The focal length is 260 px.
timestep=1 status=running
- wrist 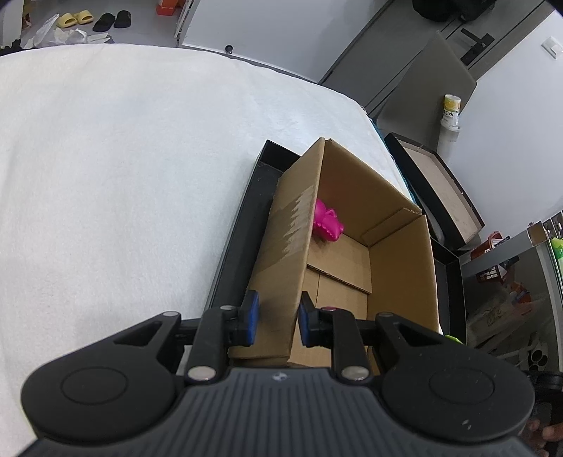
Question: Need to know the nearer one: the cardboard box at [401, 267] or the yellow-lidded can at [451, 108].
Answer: The cardboard box

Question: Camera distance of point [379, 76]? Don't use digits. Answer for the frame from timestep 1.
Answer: One hundred six centimetres

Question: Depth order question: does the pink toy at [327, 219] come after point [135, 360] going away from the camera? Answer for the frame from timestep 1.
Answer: Yes

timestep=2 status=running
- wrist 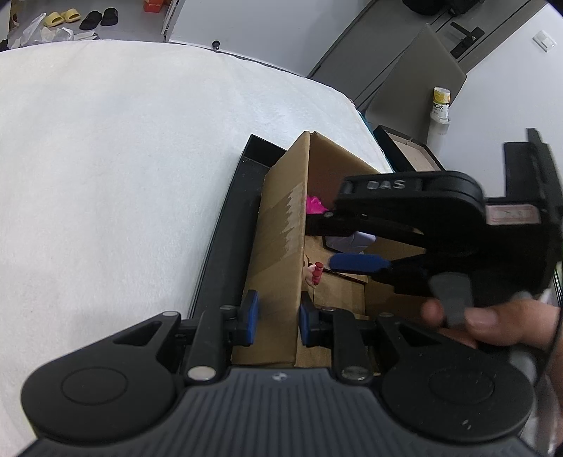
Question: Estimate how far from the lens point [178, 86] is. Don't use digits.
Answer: Thirty centimetres

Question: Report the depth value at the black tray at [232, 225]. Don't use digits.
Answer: Twenty-four centimetres

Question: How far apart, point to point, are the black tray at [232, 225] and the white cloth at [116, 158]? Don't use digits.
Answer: Fourteen centimetres

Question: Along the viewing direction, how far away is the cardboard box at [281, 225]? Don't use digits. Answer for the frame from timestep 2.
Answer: Eighteen centimetres

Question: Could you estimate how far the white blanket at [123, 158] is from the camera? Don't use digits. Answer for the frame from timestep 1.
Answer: Twenty-three centimetres

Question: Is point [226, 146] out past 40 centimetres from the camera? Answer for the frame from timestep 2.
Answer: No

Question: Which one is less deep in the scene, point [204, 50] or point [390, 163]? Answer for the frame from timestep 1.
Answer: Point [390, 163]

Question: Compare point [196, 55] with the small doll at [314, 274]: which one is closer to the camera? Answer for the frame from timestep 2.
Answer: The small doll at [314, 274]

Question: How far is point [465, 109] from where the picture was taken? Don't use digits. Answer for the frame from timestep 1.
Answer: Seventy-three centimetres

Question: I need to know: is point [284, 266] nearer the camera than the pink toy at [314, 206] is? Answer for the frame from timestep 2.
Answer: Yes

